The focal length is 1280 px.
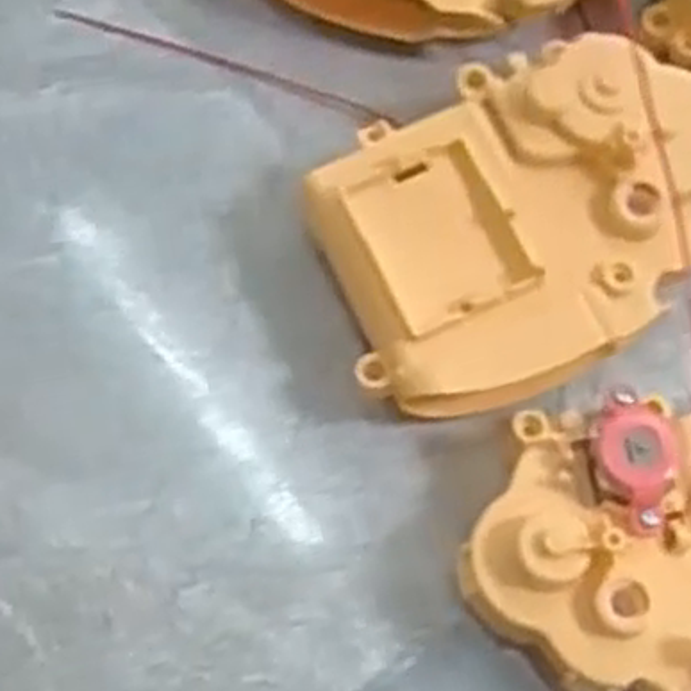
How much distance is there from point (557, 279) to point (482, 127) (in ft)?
0.132

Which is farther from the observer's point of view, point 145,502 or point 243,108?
point 243,108

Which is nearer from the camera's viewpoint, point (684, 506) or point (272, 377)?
point (684, 506)

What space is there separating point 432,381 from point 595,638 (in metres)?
0.068

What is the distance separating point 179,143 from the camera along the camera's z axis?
13.36 inches

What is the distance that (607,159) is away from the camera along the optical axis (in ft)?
0.988

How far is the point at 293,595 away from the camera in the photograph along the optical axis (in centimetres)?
30.3

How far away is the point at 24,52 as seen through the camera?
0.346 m

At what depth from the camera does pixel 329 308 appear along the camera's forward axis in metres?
0.325

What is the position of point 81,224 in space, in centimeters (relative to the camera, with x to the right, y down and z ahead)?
(-6.6, -3.0, 33.2)

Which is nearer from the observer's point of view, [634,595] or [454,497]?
[634,595]

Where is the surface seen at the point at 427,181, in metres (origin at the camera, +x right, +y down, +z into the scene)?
(0.019, -0.038, 0.302)

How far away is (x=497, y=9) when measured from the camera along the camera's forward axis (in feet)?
1.068

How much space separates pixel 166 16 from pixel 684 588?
20.0 cm

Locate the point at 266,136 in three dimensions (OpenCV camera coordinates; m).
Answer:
(-0.020, -0.054, 0.340)

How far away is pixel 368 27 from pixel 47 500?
0.475 feet

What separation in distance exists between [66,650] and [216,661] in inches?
1.37

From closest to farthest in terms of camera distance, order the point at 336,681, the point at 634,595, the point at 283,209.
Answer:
the point at 634,595 < the point at 336,681 < the point at 283,209

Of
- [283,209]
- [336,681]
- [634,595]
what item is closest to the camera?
[634,595]

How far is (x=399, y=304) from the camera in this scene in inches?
11.40

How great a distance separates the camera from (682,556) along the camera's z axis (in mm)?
278

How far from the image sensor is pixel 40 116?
1.123ft

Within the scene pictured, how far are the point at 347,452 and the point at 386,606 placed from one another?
0.039 m
